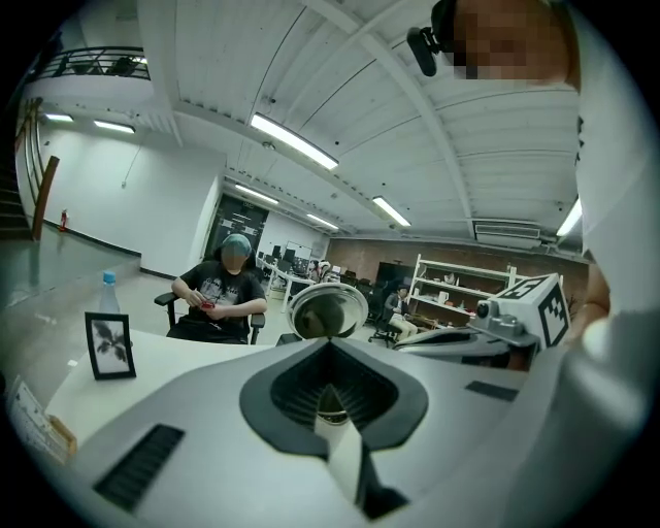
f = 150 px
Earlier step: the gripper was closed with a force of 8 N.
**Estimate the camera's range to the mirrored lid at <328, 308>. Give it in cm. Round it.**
24 cm

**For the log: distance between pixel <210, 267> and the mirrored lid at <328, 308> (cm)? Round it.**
110 cm

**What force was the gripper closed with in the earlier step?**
The gripper was closed with a force of 8 N.

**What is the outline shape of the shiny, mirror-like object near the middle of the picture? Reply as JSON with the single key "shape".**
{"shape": "round"}

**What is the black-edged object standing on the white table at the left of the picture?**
It is a picture frame.

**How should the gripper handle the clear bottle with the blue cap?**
Grip it gently around the body and keep it upright so it isn't crushed or tipped over.

